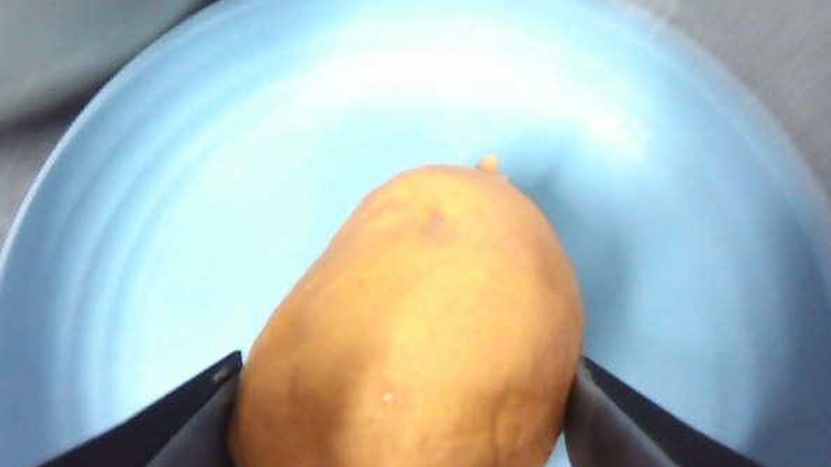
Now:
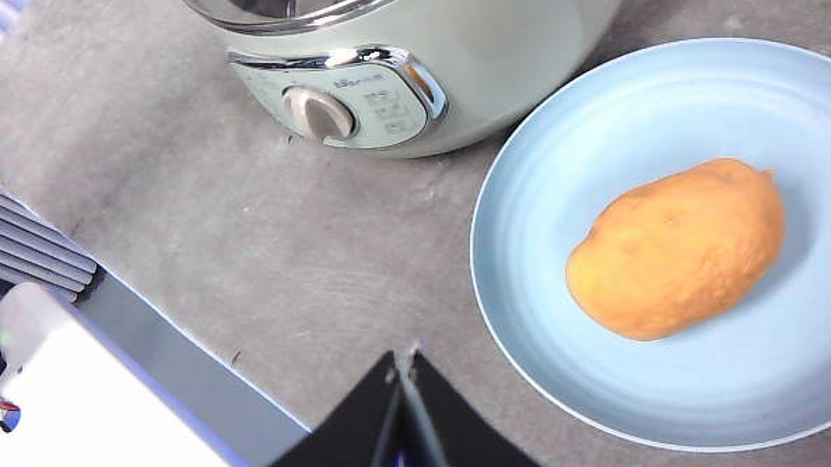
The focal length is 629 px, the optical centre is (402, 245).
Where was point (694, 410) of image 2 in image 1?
out of view
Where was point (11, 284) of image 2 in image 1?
out of view
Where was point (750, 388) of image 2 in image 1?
out of view
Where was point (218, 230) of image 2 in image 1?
out of view
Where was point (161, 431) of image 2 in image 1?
out of view
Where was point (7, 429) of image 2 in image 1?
out of view
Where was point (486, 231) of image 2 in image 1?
[28, 317]
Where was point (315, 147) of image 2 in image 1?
out of view
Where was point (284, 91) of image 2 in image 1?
out of view
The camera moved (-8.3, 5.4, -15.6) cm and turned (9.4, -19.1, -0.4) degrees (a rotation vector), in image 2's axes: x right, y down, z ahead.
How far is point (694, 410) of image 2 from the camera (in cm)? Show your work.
Match in image 1: out of view, so can't triangulate
Depth: about 27.3 cm
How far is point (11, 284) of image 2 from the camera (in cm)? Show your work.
Match in image 1: out of view, so can't triangulate
Depth: about 150.7 cm
